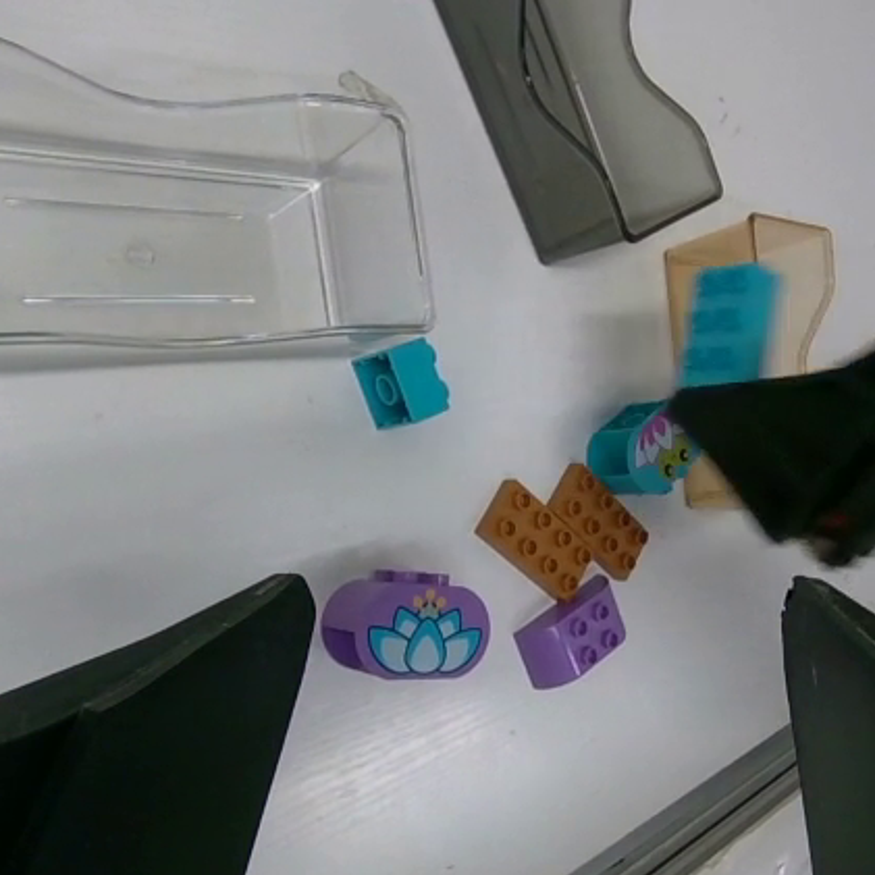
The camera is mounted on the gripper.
Which side of the frame must the tan container at 797,250 be shifted toward so it is in line with the gripper?
Options: right | left
Answer: left
Where the tan container at 797,250 is the reference, is the purple lego at 574,634 right or left of it in the photo?
Options: right | left
Answer: left
The tan container at 797,250 doesn't move. Which direction in the frame, up or down, does the purple lego at 574,634 have to travel to reach it?
Options: down | up
Answer: up
In the direction the gripper is pointing, would moving 15 cm leave the fingertips short of the tan container at 797,250?
Options: No | Yes
Answer: Yes
